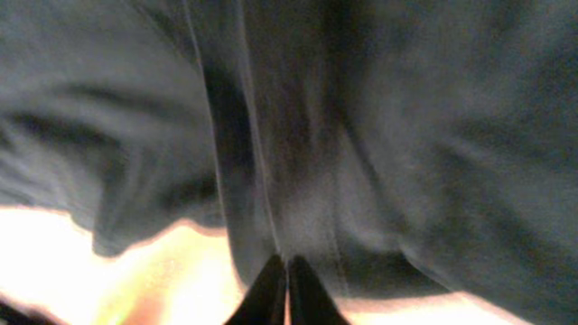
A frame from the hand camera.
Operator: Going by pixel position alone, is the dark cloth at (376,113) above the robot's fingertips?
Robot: Yes.
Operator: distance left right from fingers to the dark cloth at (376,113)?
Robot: 30 mm to the right.
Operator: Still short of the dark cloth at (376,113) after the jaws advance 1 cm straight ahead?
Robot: Yes.
